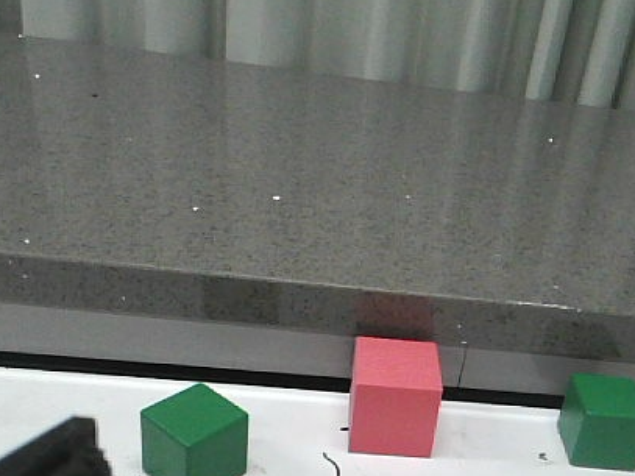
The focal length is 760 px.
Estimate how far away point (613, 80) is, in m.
1.131
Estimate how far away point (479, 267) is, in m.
0.608
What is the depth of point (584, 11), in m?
1.089
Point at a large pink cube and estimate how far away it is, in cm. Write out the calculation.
Pixel: (397, 387)
Edges: (391, 453), (400, 341)
Apparent size = √((400 - 391)² + (453 - 341)²) = 112 px
True size ≈ 8.0 cm
Depth = focal length · true size / apparent size = 760 · 8.0 / 112 = 54.3 cm
